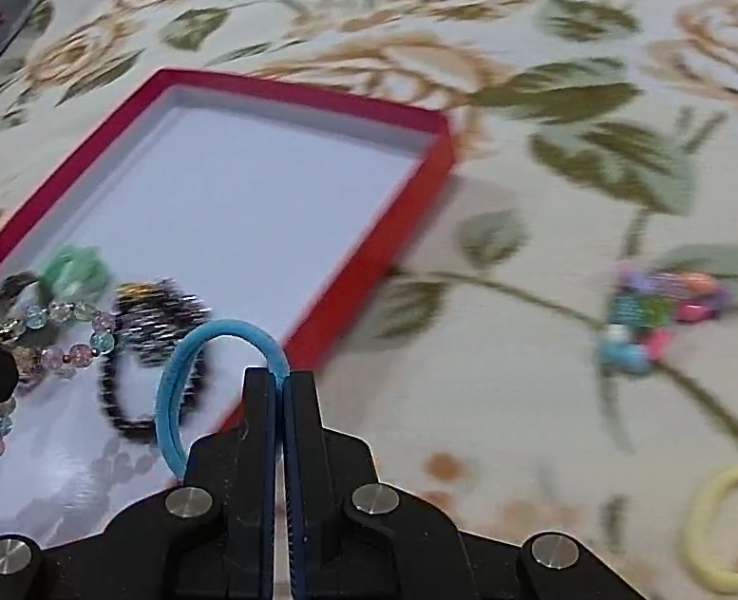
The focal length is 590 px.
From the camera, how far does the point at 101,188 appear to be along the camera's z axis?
331mm

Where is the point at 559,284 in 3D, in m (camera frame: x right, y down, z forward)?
(0.074, -0.005, 0.218)

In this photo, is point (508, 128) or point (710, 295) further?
point (508, 128)

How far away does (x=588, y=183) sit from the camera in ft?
0.79

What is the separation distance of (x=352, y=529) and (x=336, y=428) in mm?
128

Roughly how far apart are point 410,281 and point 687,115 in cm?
15.6

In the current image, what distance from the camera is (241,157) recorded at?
0.31 m

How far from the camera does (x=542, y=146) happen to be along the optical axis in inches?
10.34

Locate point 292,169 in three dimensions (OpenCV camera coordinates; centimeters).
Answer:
(-3.8, -6.6, 28.8)

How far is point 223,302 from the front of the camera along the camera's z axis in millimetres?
252

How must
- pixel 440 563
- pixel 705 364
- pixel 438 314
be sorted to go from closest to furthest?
pixel 440 563, pixel 705 364, pixel 438 314

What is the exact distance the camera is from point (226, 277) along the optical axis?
260mm

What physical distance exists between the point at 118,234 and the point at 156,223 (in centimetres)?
2.5

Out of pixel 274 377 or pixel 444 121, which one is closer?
pixel 274 377

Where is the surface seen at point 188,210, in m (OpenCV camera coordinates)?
(-0.094, -0.047, 0.294)

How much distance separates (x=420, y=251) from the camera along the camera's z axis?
245mm

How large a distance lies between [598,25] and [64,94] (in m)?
0.46

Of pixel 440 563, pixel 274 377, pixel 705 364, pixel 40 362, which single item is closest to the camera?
pixel 440 563

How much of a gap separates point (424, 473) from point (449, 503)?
15 millimetres

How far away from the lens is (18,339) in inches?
9.63

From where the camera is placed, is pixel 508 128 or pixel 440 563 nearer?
pixel 440 563

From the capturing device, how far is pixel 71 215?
0.32 metres

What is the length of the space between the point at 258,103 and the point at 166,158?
0.07m
